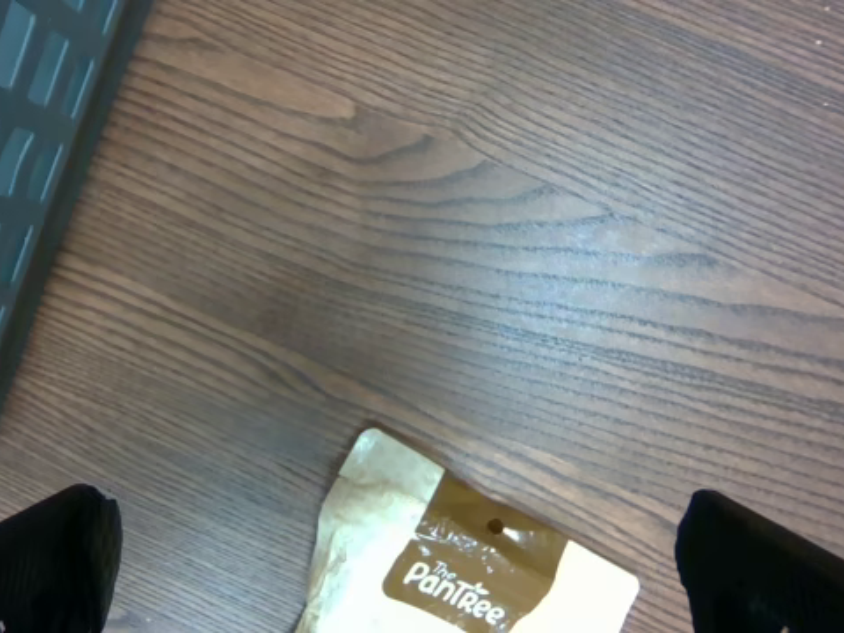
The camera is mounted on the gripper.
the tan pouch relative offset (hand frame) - right: 2 centimeters, down: 15 centimeters, forward: 12 centimeters
